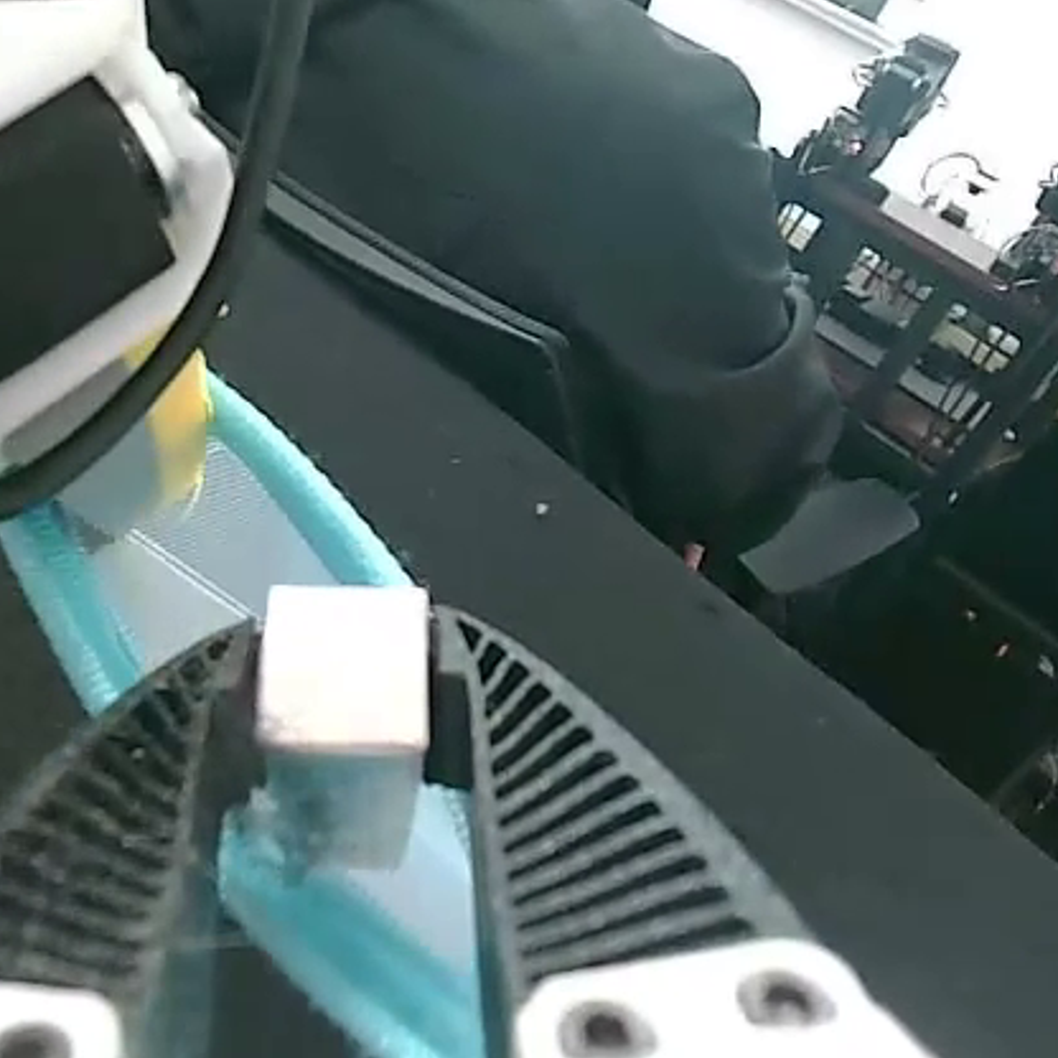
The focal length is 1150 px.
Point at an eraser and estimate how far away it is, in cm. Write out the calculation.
Position in the image: (342, 672)
Edge pixels: (255, 727), (431, 727)
Size in pixels = 431 − 255 = 176 px
Physical size ≈ 1.8 cm
Depth = focal length × physical size / size in pixels = 1150 × 1.8 / 176 = 11.8 cm
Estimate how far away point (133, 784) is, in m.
0.097
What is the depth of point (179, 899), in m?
0.088
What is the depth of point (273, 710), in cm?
12.0
